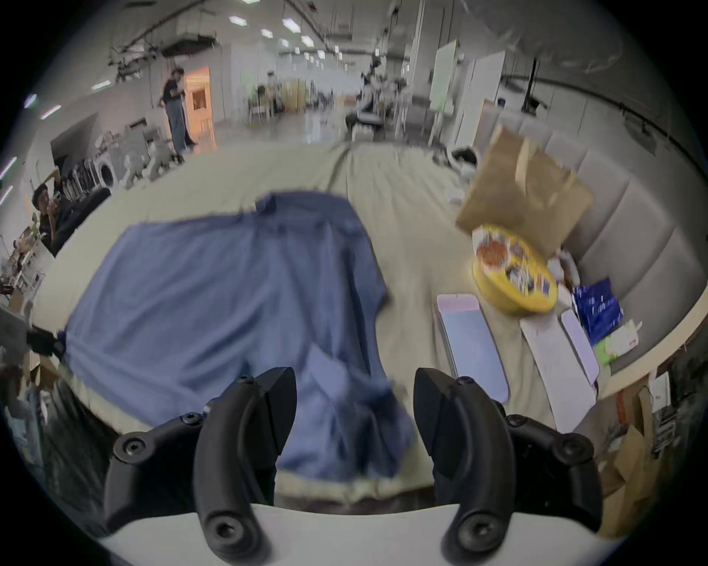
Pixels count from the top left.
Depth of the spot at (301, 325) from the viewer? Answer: about 24.4 cm
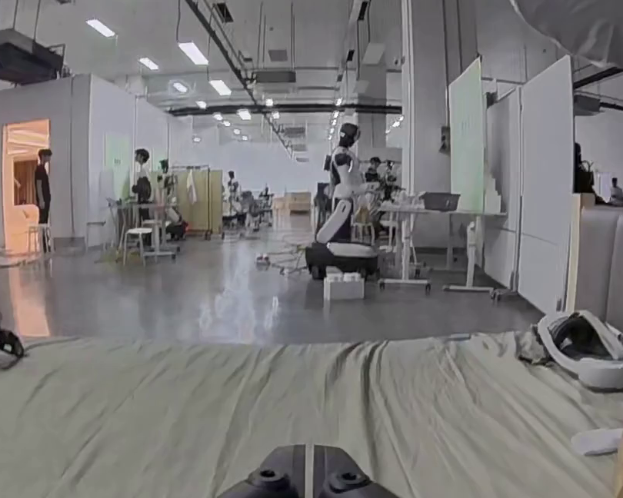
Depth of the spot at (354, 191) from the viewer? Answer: about 428.5 cm
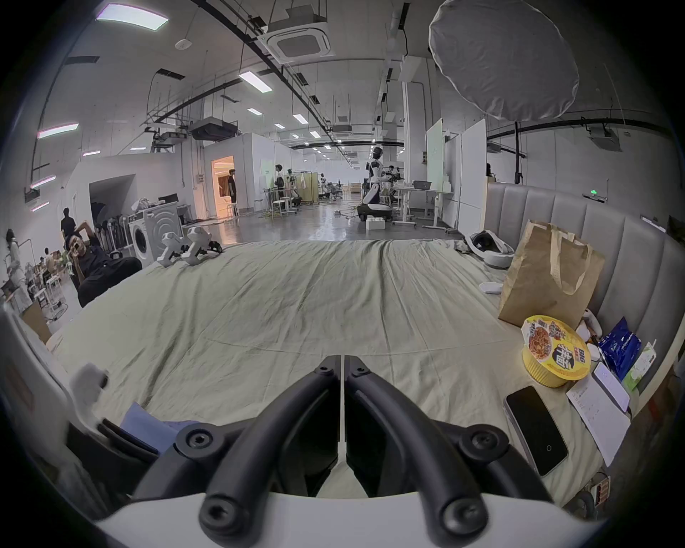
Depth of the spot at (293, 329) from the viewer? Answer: about 41.4 cm
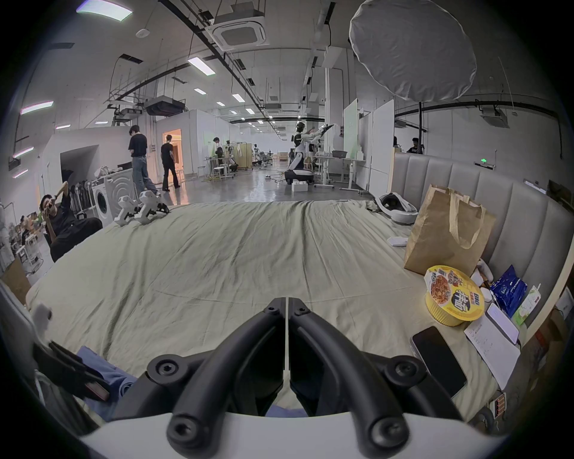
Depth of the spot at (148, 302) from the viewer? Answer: about 29.0 cm
